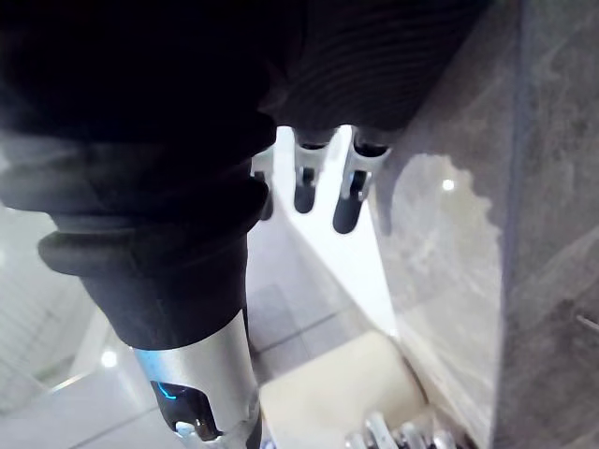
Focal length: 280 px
Question: Checking: how far is the spot at (301, 270) from my camera right now? Report lengths in cm. Return JSON.
Answer: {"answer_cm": 68.5}

Question: What's the depth to the spot at (546, 270)? Report lengths in cm. Return JSON.
Answer: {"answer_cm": 11.4}

Question: Please tell me the depth of the spot at (454, 44) as seen from the camera. Report lengths in cm. Return JSON.
Answer: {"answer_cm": 7.2}

Question: Tell me the distance from the viewpoint to the spot at (587, 400). Report lengths in cm. Return JSON.
Answer: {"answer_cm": 21.6}

Question: Along the optical axis, what's the offset from the spot at (525, 43) to the spot at (460, 136)? Report lengths in cm. Return JSON.
Answer: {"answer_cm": 2.8}

Question: The spot at (302, 313): less than 180 cm from camera? Return JSON.
Answer: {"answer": true}

